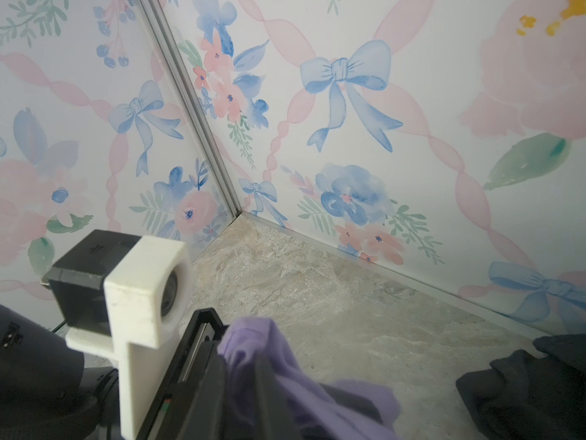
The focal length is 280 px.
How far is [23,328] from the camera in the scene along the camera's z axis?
123 mm

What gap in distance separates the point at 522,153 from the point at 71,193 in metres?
0.731

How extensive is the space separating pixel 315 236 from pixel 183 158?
0.399 meters

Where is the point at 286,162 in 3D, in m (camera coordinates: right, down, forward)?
(-0.021, -0.120, 0.622)

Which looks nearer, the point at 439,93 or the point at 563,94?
the point at 563,94

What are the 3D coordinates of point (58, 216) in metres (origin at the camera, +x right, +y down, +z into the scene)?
(-0.482, -0.006, 0.487)

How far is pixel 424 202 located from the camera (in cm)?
49.3

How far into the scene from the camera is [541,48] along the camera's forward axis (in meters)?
0.316

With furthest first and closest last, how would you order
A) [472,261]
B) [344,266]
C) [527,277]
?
[344,266] > [472,261] > [527,277]

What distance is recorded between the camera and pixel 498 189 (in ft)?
1.379

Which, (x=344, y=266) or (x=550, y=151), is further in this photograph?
(x=344, y=266)

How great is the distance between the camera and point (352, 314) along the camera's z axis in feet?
1.838

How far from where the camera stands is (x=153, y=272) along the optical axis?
9.4cm

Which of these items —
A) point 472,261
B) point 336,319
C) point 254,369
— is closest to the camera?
point 254,369

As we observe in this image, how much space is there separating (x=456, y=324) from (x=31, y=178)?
0.793 metres

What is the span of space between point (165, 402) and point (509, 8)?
1.390ft

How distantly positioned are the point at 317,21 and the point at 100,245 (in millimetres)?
426

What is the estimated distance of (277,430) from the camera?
0.209ft

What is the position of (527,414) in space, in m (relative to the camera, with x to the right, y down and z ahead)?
(0.249, 0.198, 0.365)

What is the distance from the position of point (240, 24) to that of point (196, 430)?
1.811 feet

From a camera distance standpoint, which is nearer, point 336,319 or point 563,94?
point 563,94

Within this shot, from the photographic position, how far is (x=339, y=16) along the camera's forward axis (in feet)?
1.262

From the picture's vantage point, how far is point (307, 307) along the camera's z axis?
584 millimetres
